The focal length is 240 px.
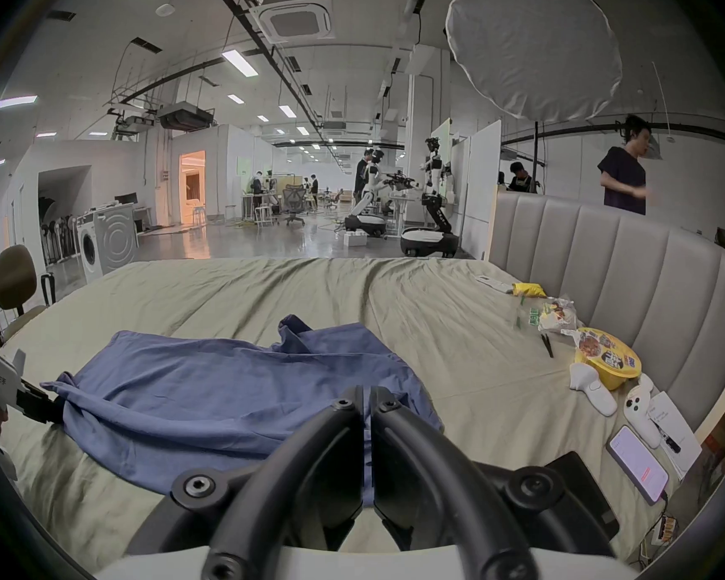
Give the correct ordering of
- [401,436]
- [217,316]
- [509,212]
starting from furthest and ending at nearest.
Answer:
1. [509,212]
2. [217,316]
3. [401,436]

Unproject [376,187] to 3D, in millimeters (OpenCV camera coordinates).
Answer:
(224, -1699, 3718)

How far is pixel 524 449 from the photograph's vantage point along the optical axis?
0.22 meters

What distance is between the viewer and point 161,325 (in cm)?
43.8

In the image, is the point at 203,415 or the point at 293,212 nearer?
the point at 203,415

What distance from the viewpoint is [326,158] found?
21.397 ft

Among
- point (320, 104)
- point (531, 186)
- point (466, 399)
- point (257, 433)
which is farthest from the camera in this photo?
point (320, 104)

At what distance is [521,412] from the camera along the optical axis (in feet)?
0.92

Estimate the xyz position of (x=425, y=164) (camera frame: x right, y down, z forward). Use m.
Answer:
(0.744, -1.494, 2.521)

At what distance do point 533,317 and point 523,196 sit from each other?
53.6 centimetres

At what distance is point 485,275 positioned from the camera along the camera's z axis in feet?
2.81

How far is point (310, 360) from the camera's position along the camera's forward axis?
0.38 m

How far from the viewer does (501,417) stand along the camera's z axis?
27.9 cm

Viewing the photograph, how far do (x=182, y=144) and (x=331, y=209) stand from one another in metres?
5.38

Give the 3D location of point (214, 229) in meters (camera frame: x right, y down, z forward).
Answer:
(-3.654, -1.477, 5.051)

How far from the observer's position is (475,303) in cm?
62.7

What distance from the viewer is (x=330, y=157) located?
21.364 feet

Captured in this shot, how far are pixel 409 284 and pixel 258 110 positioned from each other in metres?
8.30

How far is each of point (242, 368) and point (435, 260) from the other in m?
0.90

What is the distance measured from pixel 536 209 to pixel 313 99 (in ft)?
27.47

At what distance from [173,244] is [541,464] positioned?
5521mm

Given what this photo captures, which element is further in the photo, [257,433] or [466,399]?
[466,399]

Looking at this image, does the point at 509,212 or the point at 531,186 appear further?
the point at 531,186
